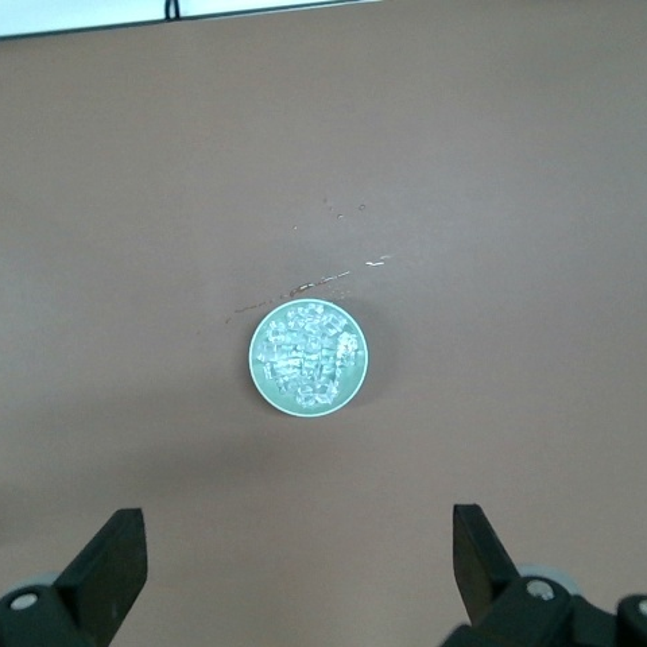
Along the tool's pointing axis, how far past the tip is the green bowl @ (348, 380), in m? About 0.441 m.
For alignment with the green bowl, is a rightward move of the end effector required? Yes.
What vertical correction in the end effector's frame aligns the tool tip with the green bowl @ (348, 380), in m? Down: 0.056 m.
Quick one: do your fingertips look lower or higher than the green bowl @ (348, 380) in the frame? Lower.
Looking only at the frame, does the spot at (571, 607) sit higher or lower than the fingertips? Lower.
